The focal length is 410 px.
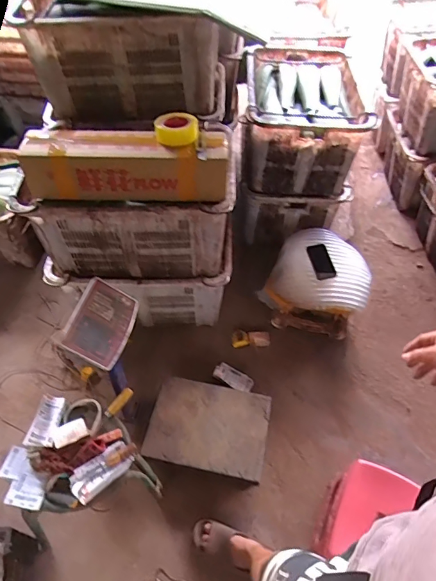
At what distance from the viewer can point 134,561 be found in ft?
4.266

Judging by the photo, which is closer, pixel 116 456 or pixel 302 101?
pixel 116 456

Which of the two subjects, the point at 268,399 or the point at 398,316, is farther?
the point at 398,316

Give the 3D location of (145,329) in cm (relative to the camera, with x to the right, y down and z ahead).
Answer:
(-30.1, 16.5, 172.1)

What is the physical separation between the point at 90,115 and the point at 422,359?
1.428 meters

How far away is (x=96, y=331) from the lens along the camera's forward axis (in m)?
1.079

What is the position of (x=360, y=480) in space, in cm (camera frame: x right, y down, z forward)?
(42.0, 55.9, 121.1)

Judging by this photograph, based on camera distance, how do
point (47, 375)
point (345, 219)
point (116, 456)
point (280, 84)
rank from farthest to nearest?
point (345, 219) → point (280, 84) → point (47, 375) → point (116, 456)

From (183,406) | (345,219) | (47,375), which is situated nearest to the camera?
(183,406)

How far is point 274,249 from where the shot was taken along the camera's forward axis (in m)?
2.187

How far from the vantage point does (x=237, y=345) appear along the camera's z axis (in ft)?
5.851

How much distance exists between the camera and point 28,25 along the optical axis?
1306 millimetres

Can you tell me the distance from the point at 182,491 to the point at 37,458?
0.526 meters

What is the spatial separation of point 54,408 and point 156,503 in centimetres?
50.5

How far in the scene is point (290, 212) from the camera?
78.43 inches

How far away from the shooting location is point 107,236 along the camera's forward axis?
4.396 ft

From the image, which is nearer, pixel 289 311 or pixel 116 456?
pixel 116 456

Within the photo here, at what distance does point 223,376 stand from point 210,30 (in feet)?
4.062

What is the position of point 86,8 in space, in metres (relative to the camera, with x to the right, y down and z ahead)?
(-0.455, -0.976, 1.422)

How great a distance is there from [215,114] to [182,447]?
123.9cm

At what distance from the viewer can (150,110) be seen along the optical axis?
1563mm

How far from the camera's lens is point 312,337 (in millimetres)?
1824

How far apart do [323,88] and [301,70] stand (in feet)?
0.650
